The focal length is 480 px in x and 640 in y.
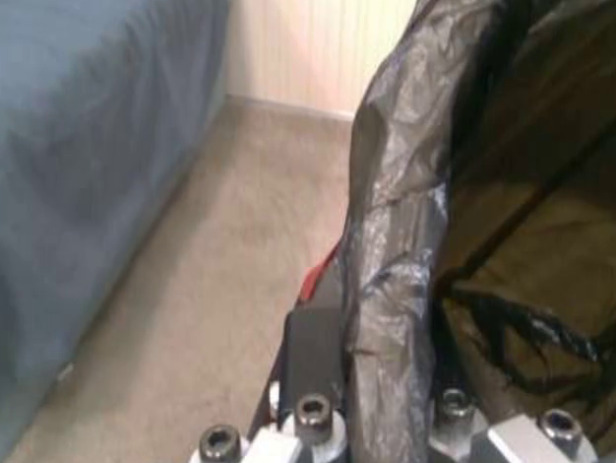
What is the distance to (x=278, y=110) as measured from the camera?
3.766 ft

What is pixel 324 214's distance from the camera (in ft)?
2.958

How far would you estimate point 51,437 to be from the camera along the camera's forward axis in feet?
1.895

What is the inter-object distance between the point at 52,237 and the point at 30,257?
3.3cm

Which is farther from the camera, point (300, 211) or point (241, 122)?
point (241, 122)

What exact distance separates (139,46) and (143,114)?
64mm

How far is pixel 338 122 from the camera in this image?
1.134 metres

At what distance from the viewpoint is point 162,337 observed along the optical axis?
0.690m

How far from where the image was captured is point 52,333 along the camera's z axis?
1.610 feet

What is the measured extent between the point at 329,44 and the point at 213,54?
0.929 feet

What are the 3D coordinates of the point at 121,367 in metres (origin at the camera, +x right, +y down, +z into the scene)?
(-0.253, 0.139, 0.649)

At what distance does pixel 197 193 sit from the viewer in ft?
3.013

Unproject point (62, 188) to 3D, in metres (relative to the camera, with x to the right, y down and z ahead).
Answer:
(-0.253, -0.032, 0.503)

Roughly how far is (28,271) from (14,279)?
16mm

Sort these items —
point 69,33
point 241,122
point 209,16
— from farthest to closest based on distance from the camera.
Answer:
point 241,122 → point 209,16 → point 69,33

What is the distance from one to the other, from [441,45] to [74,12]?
600 mm

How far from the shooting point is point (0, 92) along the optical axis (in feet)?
1.518

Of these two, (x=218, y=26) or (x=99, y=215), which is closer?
(x=99, y=215)

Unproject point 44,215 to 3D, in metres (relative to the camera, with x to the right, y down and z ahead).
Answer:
(-0.258, -0.011, 0.476)

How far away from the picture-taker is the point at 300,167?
99.8cm

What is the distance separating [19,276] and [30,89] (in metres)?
0.140

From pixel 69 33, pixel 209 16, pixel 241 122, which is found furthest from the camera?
pixel 241 122
